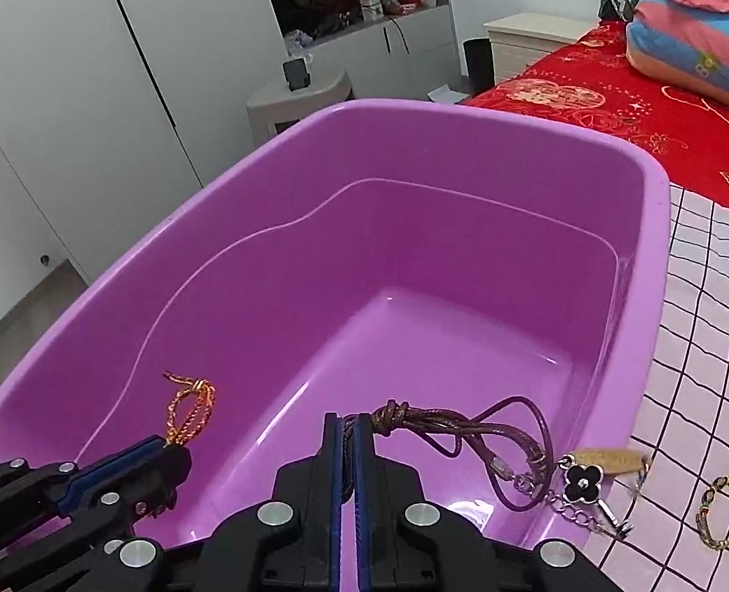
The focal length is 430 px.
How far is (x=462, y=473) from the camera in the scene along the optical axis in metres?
0.28

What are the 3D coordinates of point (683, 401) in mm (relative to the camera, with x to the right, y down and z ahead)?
(261, 78, 272)

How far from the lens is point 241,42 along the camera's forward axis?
1.25 m

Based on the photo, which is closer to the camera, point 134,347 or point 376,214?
point 134,347

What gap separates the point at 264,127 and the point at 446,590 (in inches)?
52.16

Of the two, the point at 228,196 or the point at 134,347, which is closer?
the point at 134,347

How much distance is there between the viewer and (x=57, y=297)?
156.4cm

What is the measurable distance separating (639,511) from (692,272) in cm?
26.7

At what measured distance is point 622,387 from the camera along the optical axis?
113mm

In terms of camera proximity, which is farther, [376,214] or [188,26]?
[188,26]

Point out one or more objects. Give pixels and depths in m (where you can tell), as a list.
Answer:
- braided gold-and-red cord bracelet [189, 408]
- brown cord bracelet [481, 437]
- black clover charm [584, 480]: 0.097 m
- purple plastic tub [481, 126]: 0.260 m
- gold bangle [726, 507]

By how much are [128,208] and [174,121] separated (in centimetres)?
32.5

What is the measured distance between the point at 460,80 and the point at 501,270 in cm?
216.5

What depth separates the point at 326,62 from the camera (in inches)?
60.61

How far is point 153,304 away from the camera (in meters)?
0.24

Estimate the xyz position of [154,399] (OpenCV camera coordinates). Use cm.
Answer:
(-13.6, 6.6, 25.0)

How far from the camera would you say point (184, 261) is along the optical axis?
0.25 meters

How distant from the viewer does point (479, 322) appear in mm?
366
